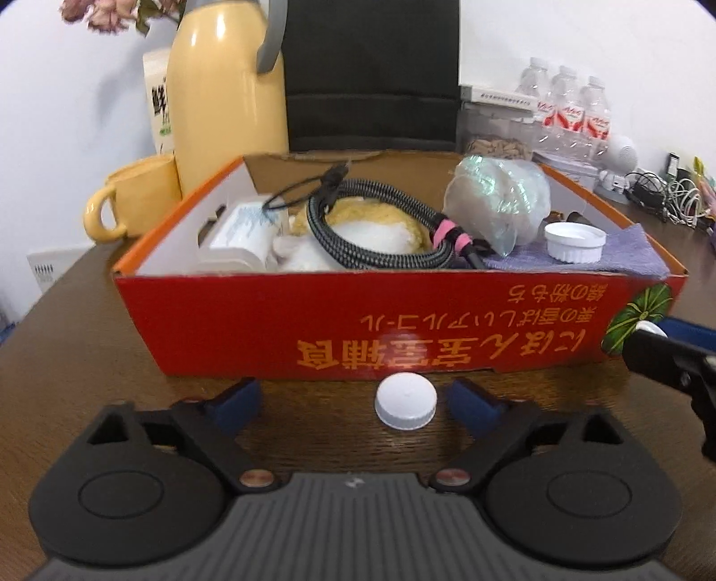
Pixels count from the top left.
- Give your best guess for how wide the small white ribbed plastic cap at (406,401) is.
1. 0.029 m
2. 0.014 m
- 1
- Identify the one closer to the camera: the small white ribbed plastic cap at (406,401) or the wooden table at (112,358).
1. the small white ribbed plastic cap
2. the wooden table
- 1
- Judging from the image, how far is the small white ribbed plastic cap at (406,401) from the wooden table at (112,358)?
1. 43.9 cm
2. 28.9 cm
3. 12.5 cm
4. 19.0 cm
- 4
